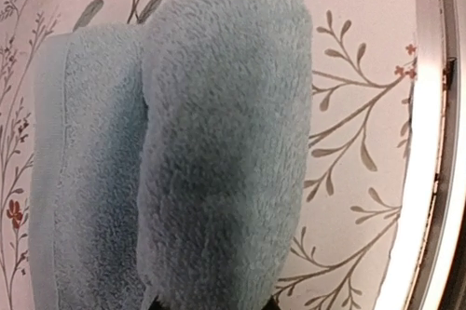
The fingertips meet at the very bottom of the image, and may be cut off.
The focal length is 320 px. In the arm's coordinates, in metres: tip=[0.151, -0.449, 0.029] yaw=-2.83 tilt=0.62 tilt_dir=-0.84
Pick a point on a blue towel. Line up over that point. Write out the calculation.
Blue towel: pixel (99, 306)
Where the gripper would land: (231, 280)
Gap right in the picture ≈ -0.053 m
Gap up in the picture ≈ -0.015 m
Picture right, in the arm's axes = (cos(yaw), sin(yaw)) = (cos(-2.83), sin(-2.83)) = (-0.952, -0.307)
Picture up, in the arm's axes = (-sin(yaw), cos(yaw)) = (0.307, -0.952)
Move = gap right × picture right + gap up × picture up = -0.053 × (-0.952, -0.307) + (-0.015) × (0.307, -0.952) = (0.046, 0.031) m
New position = tip + move = (0.151, -0.449) + (0.046, 0.031) = (0.197, -0.418) m
Length of the move = √(0.046² + 0.031²) = 0.055 m
Lined up already (within 0.02 m)? 0.055 ≥ 0.02, so no
